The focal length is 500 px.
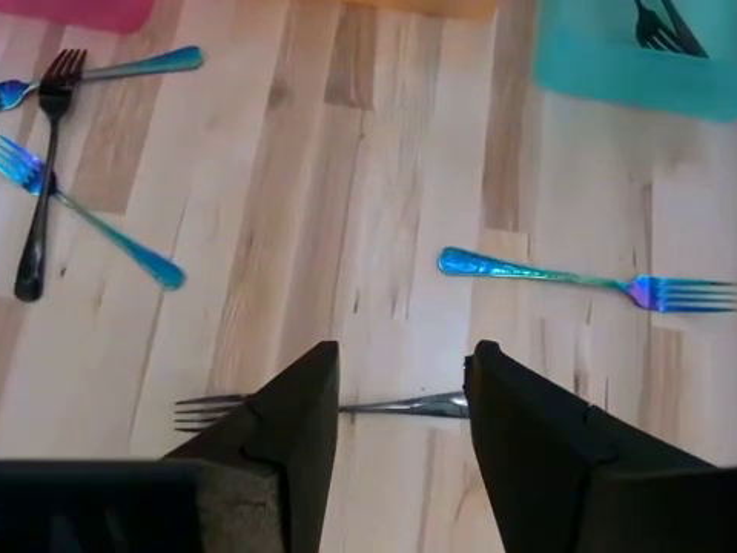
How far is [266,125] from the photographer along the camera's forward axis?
38.7 centimetres

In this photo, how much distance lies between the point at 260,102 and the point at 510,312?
0.251m

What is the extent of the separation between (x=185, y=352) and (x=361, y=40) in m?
0.283

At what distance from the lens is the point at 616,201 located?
38.4 cm

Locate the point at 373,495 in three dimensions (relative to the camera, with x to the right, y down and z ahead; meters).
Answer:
(0.003, 0.144, 0.325)

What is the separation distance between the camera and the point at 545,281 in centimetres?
36.6

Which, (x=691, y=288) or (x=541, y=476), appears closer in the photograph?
(x=541, y=476)

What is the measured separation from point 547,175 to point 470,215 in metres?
0.070

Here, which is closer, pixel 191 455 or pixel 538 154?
pixel 191 455

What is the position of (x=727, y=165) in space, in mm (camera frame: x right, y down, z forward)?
(281, -87, 396)

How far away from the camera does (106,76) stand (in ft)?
1.272

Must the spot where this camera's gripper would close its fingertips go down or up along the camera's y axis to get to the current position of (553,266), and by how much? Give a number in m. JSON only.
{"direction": "up", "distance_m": 0.026}

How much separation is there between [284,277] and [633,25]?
360 mm

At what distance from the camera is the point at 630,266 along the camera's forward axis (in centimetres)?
37.2

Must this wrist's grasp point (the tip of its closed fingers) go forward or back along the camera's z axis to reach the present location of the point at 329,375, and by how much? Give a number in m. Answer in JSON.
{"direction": "back", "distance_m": 0.023}

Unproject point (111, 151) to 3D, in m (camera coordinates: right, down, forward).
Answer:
(-0.198, -0.096, 0.375)

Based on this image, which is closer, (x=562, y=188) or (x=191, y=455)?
(x=191, y=455)

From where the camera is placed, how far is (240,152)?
1.246 ft

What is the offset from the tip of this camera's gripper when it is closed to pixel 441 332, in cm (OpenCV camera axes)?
(4.4, 2.1, 24.4)

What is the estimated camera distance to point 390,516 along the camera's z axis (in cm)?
32.3

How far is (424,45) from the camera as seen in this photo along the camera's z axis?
16.14 inches

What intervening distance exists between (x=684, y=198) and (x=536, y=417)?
392 millimetres

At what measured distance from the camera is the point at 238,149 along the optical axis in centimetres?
38.0

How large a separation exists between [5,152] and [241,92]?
181mm

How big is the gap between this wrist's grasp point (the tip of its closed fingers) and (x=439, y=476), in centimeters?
25.2
